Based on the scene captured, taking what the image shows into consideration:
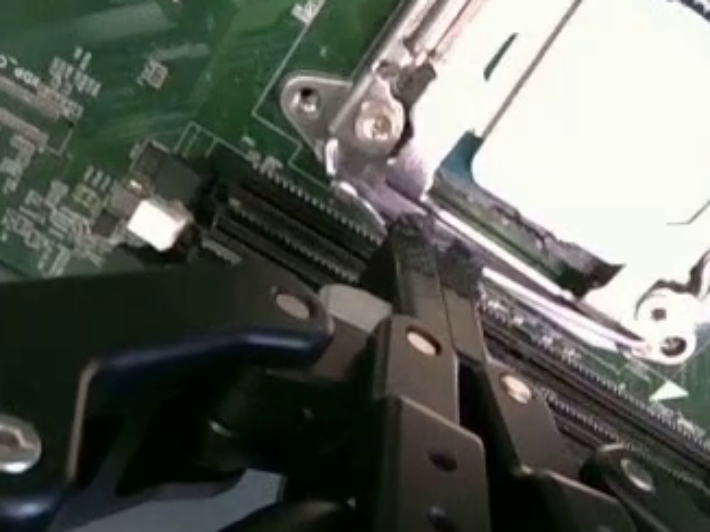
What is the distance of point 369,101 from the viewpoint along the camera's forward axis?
157 mm

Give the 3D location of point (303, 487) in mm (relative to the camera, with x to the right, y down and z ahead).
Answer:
(-7, 28, 109)

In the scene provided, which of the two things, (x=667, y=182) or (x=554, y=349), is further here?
(x=554, y=349)

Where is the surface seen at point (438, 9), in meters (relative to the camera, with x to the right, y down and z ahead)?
(0.014, -0.043, 0.149)

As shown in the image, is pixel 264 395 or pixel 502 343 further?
pixel 502 343

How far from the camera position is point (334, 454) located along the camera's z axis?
4.28 inches

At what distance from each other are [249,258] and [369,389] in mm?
73

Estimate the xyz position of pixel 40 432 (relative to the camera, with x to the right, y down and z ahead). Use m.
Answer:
(-0.027, 0.014, 0.074)

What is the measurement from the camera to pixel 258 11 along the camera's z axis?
0.509 ft

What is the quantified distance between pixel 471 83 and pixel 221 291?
6.8cm

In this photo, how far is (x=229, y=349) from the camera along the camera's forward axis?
0.331ft

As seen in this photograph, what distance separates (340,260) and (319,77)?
0.036 meters

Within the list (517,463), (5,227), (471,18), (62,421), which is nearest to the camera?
(62,421)

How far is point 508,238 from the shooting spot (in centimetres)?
17.1

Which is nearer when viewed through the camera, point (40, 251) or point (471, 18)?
point (471, 18)

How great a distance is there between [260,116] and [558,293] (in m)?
0.069

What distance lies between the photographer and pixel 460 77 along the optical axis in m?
0.153

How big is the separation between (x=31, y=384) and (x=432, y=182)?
0.319ft

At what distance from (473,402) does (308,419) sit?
2.4cm

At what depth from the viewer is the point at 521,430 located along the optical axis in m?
0.111

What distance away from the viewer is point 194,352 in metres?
0.097

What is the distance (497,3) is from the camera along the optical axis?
0.148m

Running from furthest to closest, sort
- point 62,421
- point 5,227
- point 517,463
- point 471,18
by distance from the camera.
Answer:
1. point 5,227
2. point 471,18
3. point 517,463
4. point 62,421
